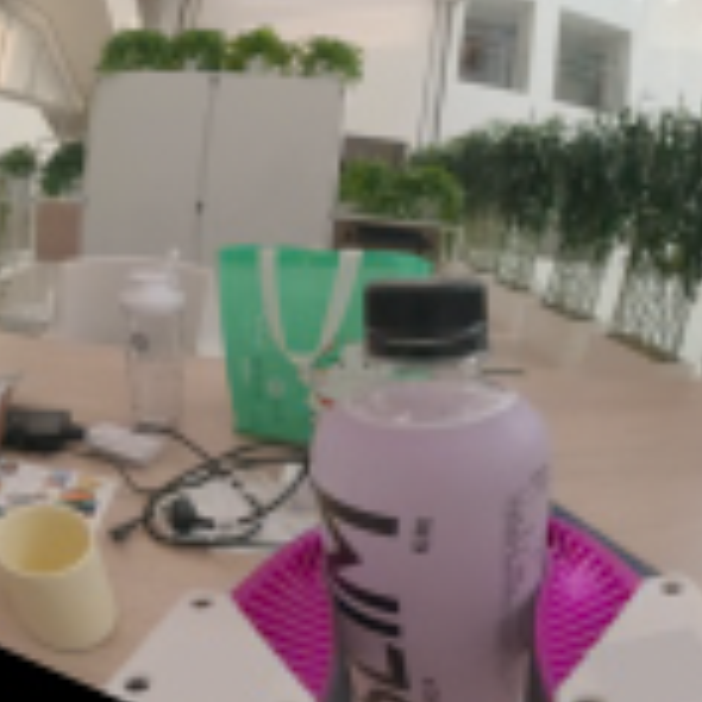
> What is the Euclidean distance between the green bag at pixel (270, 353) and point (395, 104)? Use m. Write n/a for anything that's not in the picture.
Close to 7.679 m.
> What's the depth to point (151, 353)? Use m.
The camera is 0.647 m from point (151, 353).
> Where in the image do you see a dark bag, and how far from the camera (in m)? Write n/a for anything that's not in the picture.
n/a
